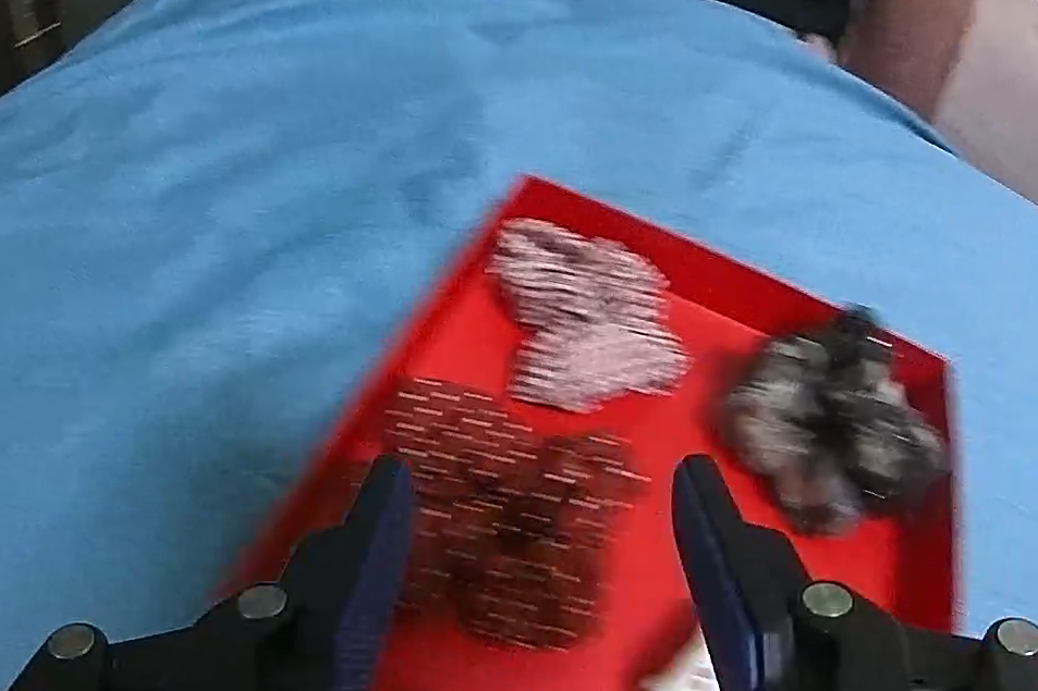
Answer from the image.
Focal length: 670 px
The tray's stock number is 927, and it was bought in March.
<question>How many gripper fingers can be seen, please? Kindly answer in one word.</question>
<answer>Two</answer>
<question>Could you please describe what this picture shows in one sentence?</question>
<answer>A gripper is held over a tray containing several bunched fabric items, which rests on a cloth-covered surface.</answer>
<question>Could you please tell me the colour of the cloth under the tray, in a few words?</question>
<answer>Light blue.</answer>
<question>Teleop here, how wide is the pink-and-white striped bow at (584, 321) so I can set the jaws? Reply in plain English.</question>
<answer>6.8 cm wide.</answer>
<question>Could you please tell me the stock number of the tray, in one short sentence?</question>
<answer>The tray's stock number is 927.</answer>
